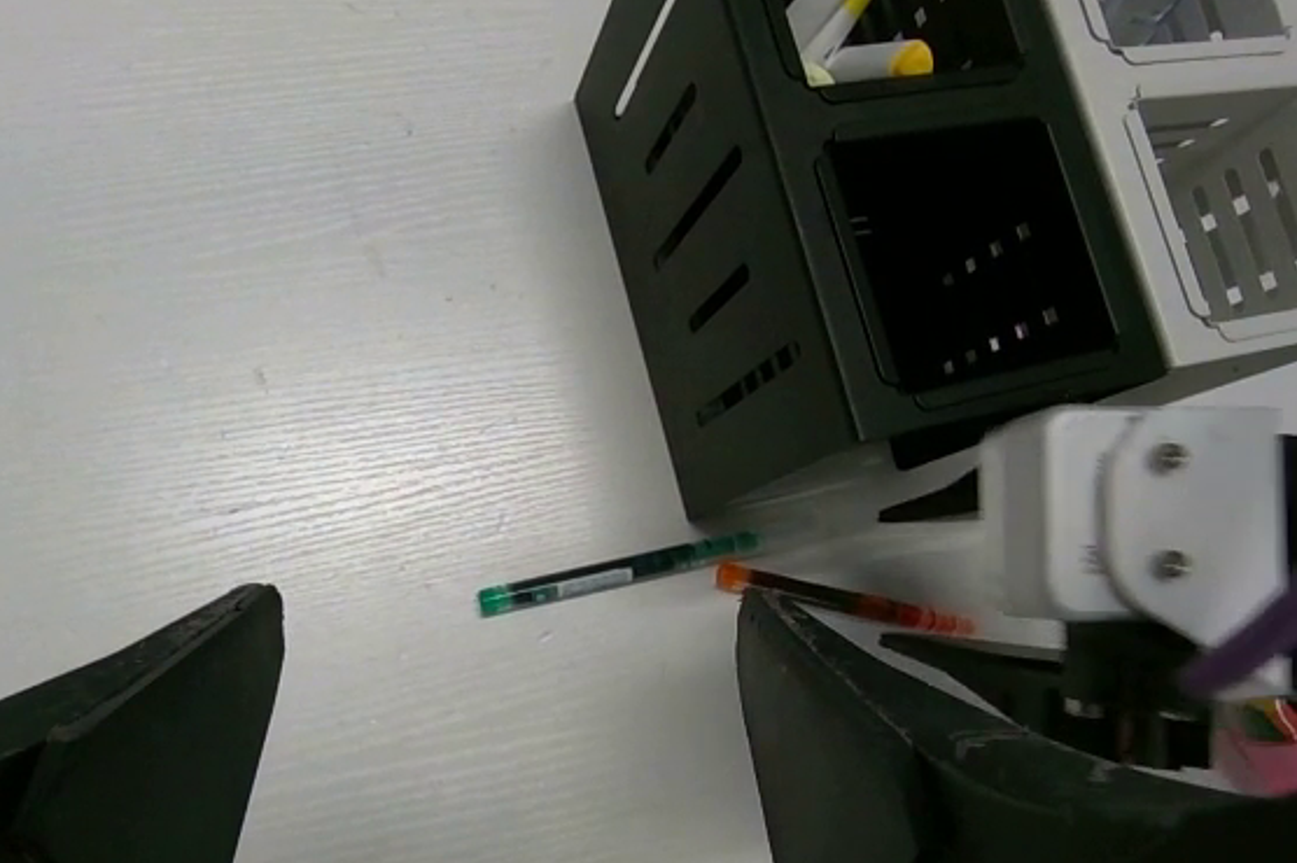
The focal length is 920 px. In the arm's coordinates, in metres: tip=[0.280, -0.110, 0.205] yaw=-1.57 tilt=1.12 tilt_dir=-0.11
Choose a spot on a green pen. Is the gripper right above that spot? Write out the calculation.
Green pen: at (645, 567)
Spot straight below the gripper: (402, 670)
Error right in the image ≈ 0.091 m
Error up in the image ≈ 0.040 m
Image right, in the arm's axes = (cos(yaw), sin(yaw)) = (cos(-1.57), sin(-1.57)) = (0.001, -1.000)
Image up, in the arm's axes = (-sin(yaw), cos(yaw)) = (1.000, 0.001)
Move = error right * image right + error up * image up = 0.091 * (0.001, -1.000) + 0.040 * (1.000, 0.001) = (0.040, -0.091) m
Goal = tip + move = (0.280, -0.110) + (0.040, -0.091) = (0.320, -0.201) m
Distance to move = sqrt(0.040^2 + (-0.091)^2) = 0.099 m
Lined up (within 0.02 m)? 0.099 >= 0.02, so no
